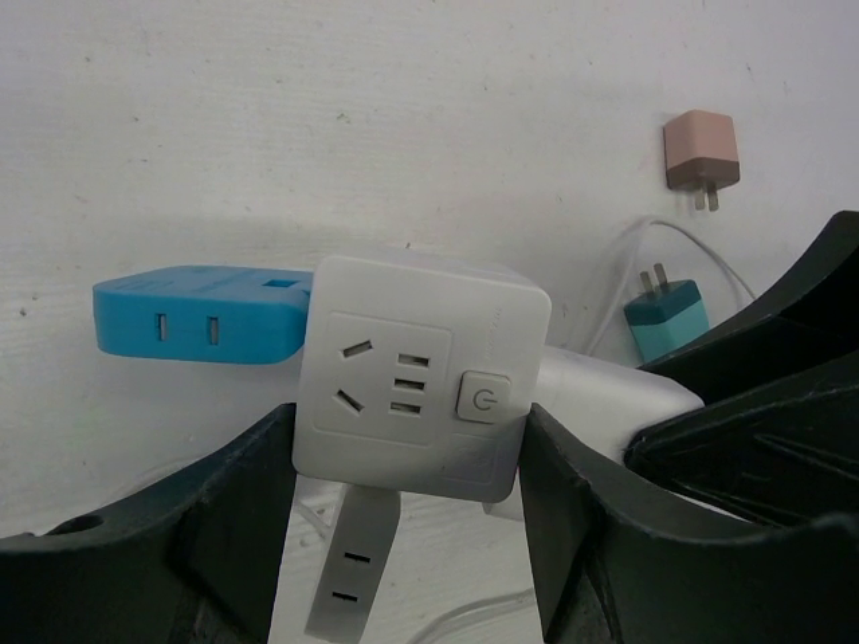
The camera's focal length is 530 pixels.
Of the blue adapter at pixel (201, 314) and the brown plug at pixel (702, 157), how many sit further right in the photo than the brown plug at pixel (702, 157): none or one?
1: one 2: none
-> 2
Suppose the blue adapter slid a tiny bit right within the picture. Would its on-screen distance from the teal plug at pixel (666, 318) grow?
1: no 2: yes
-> 1
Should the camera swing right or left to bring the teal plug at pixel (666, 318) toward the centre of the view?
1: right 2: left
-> 1
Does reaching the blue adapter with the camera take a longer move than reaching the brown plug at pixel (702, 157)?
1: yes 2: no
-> 2
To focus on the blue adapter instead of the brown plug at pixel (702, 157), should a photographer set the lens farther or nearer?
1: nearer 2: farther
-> 1
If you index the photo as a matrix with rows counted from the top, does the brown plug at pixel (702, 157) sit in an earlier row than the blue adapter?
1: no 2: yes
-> 2
